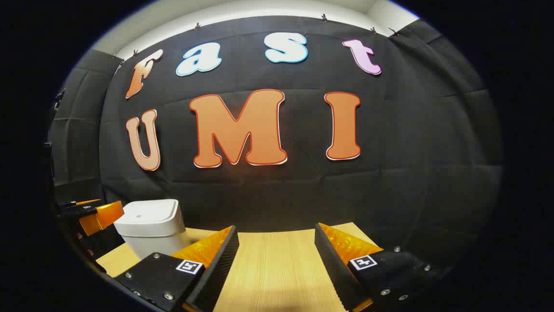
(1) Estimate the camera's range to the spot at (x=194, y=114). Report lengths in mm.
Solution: Approximately 511 mm.
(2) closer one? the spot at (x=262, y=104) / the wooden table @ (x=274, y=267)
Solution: The wooden table @ (x=274, y=267).
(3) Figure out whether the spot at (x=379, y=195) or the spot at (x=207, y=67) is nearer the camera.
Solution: The spot at (x=207, y=67).
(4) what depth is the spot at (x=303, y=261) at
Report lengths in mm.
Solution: Approximately 387 mm.
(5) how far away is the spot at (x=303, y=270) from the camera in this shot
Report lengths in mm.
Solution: Approximately 338 mm.
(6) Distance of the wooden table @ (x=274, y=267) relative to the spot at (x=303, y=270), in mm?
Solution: Approximately 91 mm.
